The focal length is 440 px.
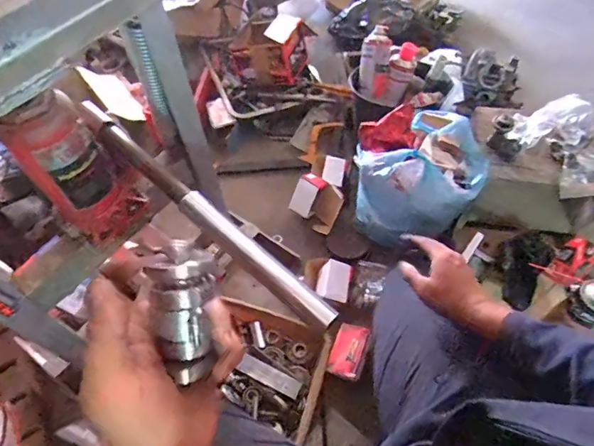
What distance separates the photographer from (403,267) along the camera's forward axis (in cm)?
63.8

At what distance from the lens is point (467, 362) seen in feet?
1.812

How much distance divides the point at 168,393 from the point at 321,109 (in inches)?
42.63

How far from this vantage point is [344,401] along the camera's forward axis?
0.846 m

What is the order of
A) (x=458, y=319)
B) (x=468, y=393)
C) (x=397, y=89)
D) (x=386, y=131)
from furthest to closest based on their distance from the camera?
1. (x=397, y=89)
2. (x=386, y=131)
3. (x=458, y=319)
4. (x=468, y=393)

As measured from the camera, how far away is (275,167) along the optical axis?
1.211 m

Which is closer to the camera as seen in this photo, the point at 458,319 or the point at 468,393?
the point at 468,393

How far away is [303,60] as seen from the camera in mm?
1226

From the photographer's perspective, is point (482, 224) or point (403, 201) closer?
point (403, 201)

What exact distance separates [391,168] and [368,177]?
9.0cm

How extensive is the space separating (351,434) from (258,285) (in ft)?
1.201

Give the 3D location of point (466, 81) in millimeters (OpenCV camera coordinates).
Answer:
(411, -344, 1061)

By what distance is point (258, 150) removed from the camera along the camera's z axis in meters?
1.213

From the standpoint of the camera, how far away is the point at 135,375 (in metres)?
0.239

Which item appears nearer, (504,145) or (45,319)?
(45,319)

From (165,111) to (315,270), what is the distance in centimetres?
54.3

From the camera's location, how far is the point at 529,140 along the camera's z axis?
2.932ft

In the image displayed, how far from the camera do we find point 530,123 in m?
0.914

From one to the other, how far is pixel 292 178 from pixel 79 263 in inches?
28.57

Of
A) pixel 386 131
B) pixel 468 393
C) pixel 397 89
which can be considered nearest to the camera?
pixel 468 393

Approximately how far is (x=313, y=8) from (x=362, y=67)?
0.689m

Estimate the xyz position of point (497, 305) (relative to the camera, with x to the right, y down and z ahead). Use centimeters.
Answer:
(25.9, 10.7, 56.6)

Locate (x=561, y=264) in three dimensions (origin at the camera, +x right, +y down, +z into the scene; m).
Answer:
(0.569, 0.089, 0.941)
